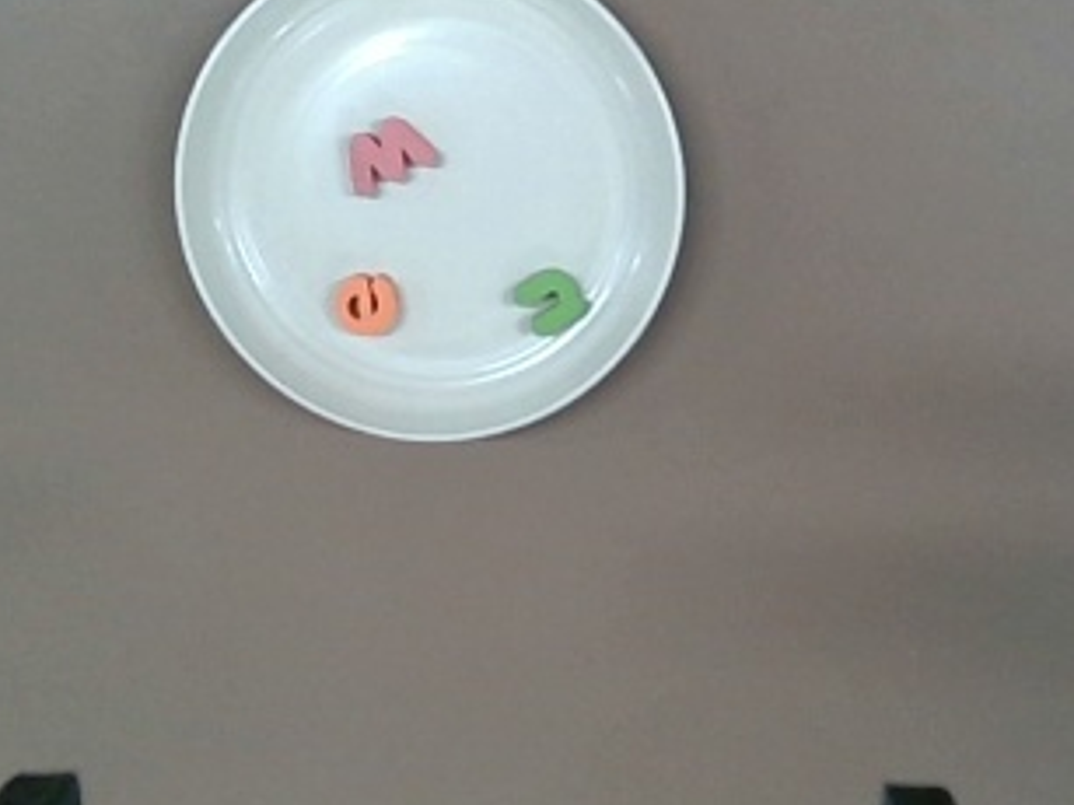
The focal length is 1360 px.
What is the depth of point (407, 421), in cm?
55.7
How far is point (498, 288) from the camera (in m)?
0.556
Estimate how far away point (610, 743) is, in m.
0.602
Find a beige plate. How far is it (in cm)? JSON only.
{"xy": [243, 229], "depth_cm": 54.7}
